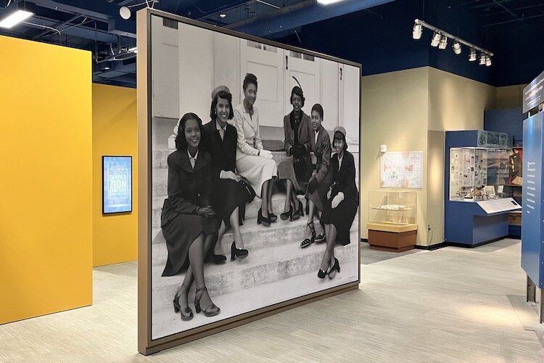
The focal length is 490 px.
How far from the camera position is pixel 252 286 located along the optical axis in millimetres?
5125

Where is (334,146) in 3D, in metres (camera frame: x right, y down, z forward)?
(0.79, -0.45, 6.22)

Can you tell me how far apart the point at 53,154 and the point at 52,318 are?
5.89ft

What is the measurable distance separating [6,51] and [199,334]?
3546mm

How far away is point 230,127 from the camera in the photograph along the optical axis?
4898 millimetres

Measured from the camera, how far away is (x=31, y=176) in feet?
17.5

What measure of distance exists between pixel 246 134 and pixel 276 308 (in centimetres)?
195

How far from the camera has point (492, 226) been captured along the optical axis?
35.8 ft

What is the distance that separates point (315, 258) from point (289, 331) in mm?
1253

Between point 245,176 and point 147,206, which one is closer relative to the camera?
point 147,206

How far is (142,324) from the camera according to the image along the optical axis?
4270mm

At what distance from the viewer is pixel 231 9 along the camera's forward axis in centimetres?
1108

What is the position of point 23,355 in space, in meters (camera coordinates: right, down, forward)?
(-2.15, 1.50, 4.24)

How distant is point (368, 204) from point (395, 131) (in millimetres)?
1695

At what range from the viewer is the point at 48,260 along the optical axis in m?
5.47

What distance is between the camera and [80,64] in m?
5.73

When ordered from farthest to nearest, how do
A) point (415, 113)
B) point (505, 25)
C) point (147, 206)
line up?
point (505, 25) → point (415, 113) → point (147, 206)

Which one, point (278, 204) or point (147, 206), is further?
point (278, 204)

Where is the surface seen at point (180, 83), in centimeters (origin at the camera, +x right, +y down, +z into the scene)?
(-83, -89, 444)

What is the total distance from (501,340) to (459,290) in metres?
1.95

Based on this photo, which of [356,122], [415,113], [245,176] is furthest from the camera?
[415,113]

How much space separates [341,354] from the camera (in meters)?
4.28
